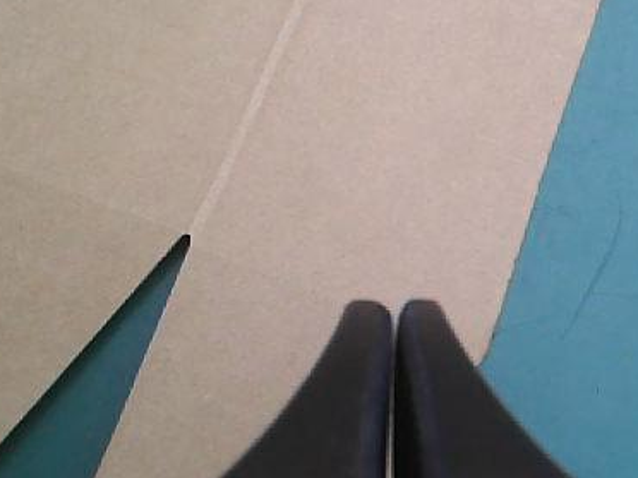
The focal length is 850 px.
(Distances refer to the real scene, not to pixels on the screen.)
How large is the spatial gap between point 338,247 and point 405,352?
0.171 metres

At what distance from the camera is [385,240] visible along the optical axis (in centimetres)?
27.5

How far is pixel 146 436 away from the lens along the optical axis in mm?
267

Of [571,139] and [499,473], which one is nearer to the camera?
[499,473]

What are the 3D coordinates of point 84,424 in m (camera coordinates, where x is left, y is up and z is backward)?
(0.069, -0.054, -0.270)

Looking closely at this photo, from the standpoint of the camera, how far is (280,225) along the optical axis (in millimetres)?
277

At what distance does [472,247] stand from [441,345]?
172 millimetres

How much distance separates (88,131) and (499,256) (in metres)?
0.141

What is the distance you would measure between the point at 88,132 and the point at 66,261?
42 mm

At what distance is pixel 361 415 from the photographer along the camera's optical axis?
9.0 centimetres

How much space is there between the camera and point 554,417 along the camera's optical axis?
0.264 m

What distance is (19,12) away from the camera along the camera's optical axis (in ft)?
0.959

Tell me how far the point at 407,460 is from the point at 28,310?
0.201 metres

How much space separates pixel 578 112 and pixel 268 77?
0.106m

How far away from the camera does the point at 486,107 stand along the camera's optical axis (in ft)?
0.921

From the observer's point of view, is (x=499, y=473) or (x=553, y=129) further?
(x=553, y=129)

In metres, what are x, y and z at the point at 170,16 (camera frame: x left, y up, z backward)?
(0.051, 0.077, -0.290)

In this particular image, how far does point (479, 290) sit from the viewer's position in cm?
27.1

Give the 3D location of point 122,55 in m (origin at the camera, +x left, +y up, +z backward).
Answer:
(0.066, 0.062, -0.288)

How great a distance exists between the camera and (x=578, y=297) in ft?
0.884
